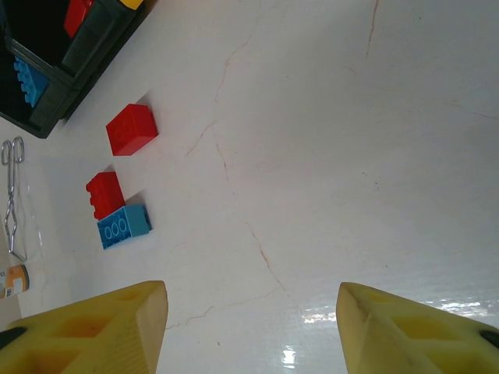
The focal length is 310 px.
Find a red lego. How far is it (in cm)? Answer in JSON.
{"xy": [132, 128], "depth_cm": 27.0}
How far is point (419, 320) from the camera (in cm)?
7.1
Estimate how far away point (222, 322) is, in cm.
25.6
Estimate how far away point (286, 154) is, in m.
0.201
